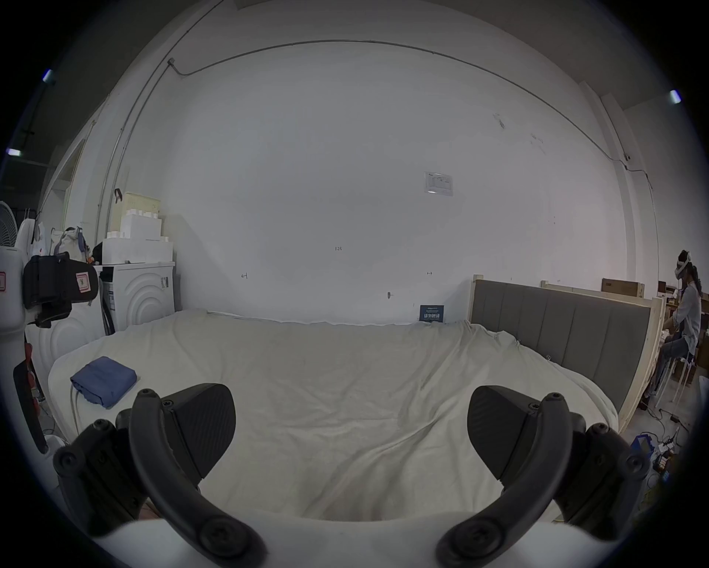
Range to pixel <335, 280>?
Estimated at 1.34 meters.
Find the distance between pixel <375, 166> and the camera.
The camera is 1.28 meters from pixel <375, 166>.
Give me the direct distance from pixel <338, 464> to pixel <335, 280>.
Looks like 1.11 meters.
Where along the depth axis is pixel <368, 306>, counting from the camera?
Its depth is about 1.35 meters.
